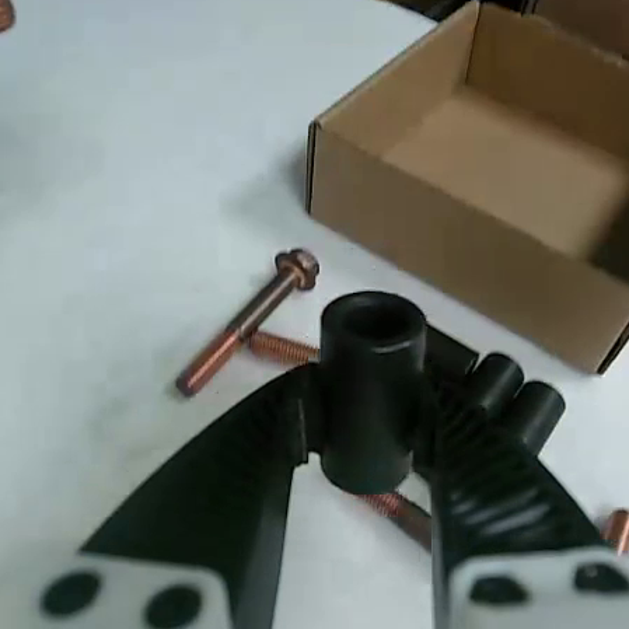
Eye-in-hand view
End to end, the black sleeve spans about 42mm.
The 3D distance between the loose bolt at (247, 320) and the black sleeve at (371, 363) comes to 144mm.
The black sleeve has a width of 20mm.
